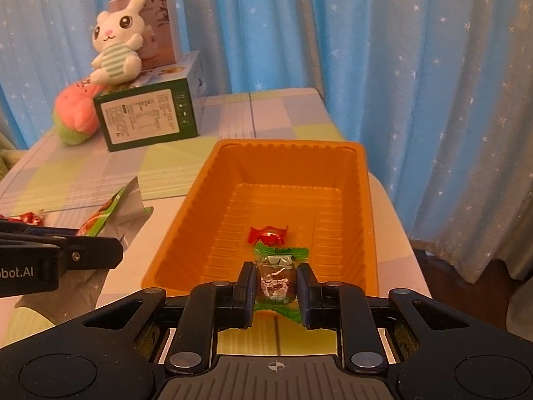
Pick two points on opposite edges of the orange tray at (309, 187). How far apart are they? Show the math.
True size ≈ 21.6 cm
Edge pixels: (175, 217), (372, 217)
Size in the image = 372 - 175 = 197 px
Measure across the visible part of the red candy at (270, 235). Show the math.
True size ≈ 4.4 cm
Edge pixels: (249, 234), (285, 237)
Size in the image = sqrt((285 - 249)^2 + (237 - 234)^2) = 36 px
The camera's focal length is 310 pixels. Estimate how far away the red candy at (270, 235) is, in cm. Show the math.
Distance = focal length * true size / size in the image = 310 * 4.4 / 36 = 37.9 cm
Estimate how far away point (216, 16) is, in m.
0.692
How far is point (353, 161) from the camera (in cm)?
42.2
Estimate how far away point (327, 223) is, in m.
0.407
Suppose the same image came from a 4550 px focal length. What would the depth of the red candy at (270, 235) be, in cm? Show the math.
Distance = focal length * true size / size in the image = 4550 * 4.4 / 36 = 556.1 cm
